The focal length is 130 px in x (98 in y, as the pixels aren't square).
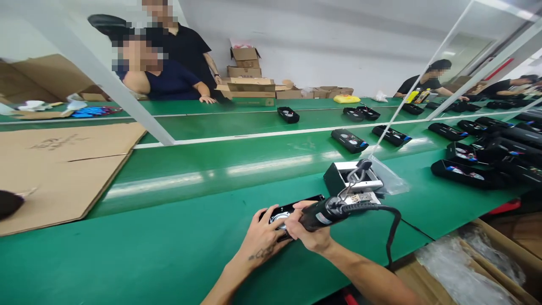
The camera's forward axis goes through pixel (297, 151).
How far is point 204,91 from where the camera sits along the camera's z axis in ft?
3.958

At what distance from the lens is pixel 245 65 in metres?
2.145

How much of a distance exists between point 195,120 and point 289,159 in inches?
34.14

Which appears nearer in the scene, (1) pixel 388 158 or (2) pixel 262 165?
(2) pixel 262 165

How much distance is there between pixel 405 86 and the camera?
6.149 ft

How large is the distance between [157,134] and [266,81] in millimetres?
980

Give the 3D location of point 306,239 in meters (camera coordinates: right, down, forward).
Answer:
(0.014, 0.188, 0.215)

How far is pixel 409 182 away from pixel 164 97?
6.430ft

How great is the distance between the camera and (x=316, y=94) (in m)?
2.920

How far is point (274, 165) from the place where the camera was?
2.054 feet

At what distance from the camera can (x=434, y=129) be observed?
1.059m

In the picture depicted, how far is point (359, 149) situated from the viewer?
2.479 feet

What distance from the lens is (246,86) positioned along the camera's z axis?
96.0cm

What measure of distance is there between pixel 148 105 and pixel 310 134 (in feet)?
4.919

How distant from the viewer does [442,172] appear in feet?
2.055

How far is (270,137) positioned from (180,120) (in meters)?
0.782

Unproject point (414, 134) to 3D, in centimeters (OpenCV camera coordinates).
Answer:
(98.8, -19.7, 112.0)

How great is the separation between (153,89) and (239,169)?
143.2 cm

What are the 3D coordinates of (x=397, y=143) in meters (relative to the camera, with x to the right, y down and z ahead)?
(0.648, -0.075, 0.867)
